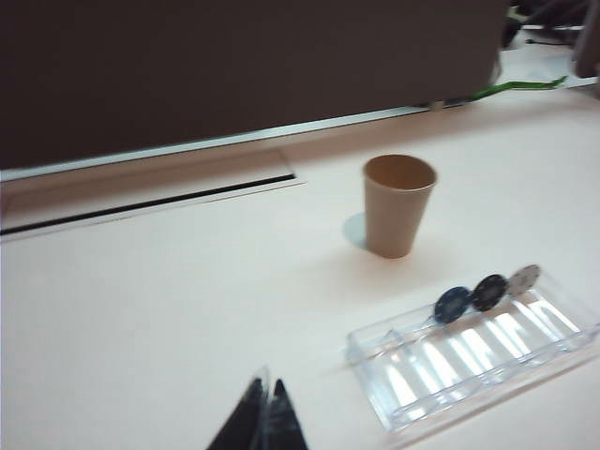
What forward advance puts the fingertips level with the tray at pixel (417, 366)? 18.6 centimetres or so.
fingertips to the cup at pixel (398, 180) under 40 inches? Yes
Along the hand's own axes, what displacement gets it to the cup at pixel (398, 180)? The hand-frame displacement from the fingertips to the cup at pixel (398, 180) is 10.5 centimetres right, 10.2 centimetres down and 36.6 centimetres forward.
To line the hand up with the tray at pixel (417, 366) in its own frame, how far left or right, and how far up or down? Move the gripper 9.7 centimetres right and 18.9 centimetres down.
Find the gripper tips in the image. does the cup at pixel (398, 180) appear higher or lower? The cup at pixel (398, 180) is higher in the image.
